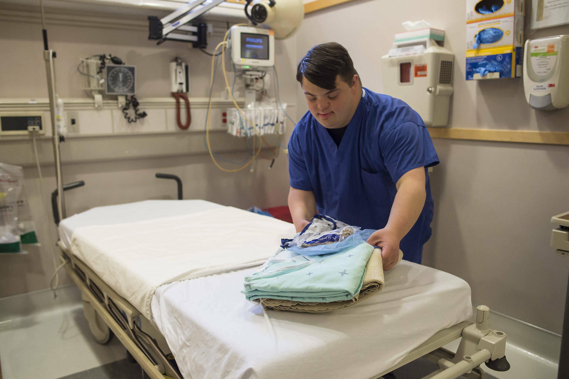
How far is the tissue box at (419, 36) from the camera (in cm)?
239.1
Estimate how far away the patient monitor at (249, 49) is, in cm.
284.8
